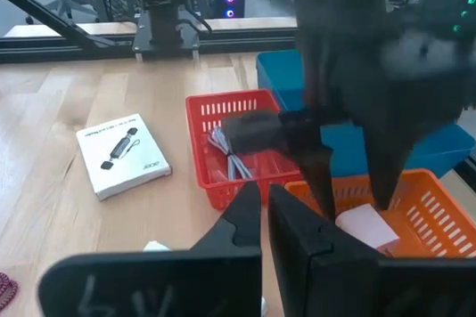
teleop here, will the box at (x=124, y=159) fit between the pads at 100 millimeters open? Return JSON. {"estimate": true}
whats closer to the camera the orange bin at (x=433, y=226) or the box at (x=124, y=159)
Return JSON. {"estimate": "orange bin"}
